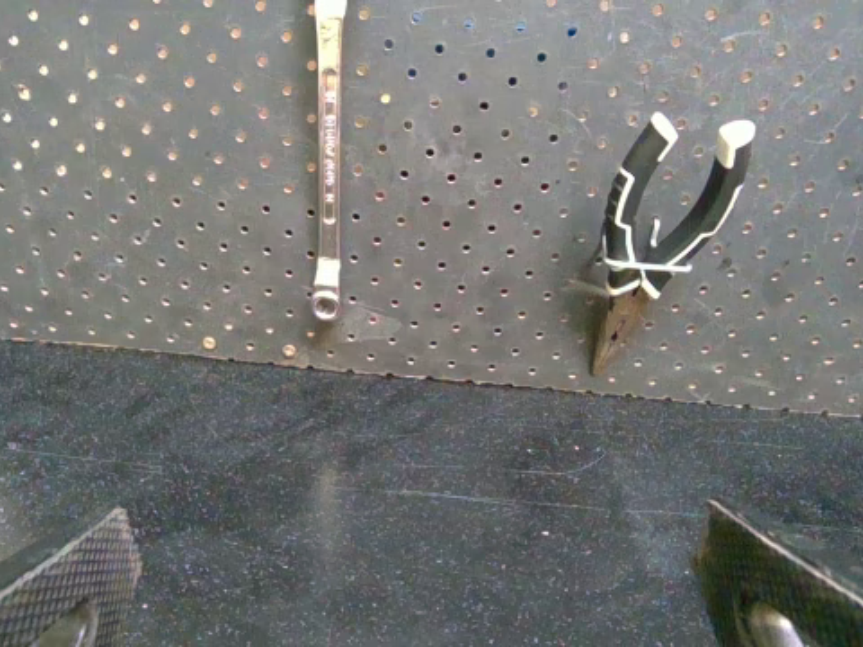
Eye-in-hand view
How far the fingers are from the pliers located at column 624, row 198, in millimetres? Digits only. 237
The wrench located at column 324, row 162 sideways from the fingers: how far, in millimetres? left: 58
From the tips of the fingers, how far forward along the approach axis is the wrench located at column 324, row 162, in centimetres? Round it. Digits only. 25
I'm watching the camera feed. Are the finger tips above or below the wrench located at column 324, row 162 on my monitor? below
